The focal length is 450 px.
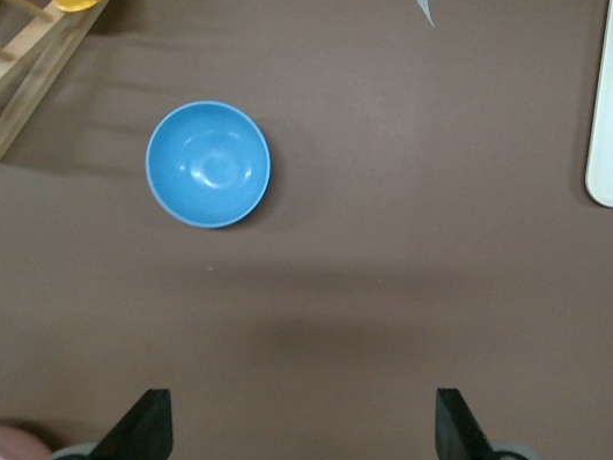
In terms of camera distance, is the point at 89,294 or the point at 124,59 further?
the point at 89,294

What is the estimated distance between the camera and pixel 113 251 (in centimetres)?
56.0

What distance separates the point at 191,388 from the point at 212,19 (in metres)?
0.449

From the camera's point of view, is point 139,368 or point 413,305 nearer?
point 413,305

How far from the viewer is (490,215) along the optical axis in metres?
0.521

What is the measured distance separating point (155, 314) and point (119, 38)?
332 mm

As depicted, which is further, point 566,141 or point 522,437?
point 522,437

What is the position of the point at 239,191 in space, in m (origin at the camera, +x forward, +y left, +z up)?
(0.529, 0.077, 0.045)

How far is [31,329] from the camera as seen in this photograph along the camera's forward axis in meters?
0.580

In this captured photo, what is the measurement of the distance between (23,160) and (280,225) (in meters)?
0.320

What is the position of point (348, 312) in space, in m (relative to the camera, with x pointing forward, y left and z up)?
(0.547, -0.052, -0.101)

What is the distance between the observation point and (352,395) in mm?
558

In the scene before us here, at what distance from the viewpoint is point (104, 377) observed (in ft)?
1.902

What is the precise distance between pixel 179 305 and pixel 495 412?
1.364ft

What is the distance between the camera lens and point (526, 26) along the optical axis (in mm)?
496

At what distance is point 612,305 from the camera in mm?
521

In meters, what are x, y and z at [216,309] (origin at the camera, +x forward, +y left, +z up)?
(0.559, 0.109, -0.098)

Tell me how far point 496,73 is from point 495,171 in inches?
4.46

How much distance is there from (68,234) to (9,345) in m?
0.165

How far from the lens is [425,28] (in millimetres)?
505

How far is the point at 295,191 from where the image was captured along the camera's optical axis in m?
0.535
